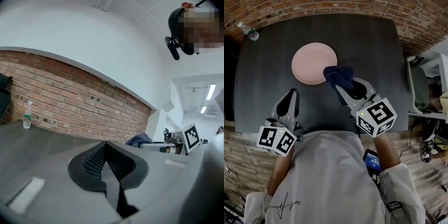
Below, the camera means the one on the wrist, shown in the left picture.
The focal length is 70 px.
* **the cloth @ x=140, y=140 camera depth:** 184 millimeters
* **the surface at x=100, y=126 camera depth:** 740 millimeters
* **the surface at x=61, y=93 camera depth:** 501 millimeters
* **the surface at x=63, y=137 camera depth:** 475 millimeters
* **the surface at x=160, y=86 camera depth:** 1096 millimeters
* **the surface at x=90, y=88 camera depth:** 641 millimeters
* **distance from camera to the surface at x=126, y=141:** 984 millimeters
* **depth at the surface at x=79, y=112:** 608 millimeters
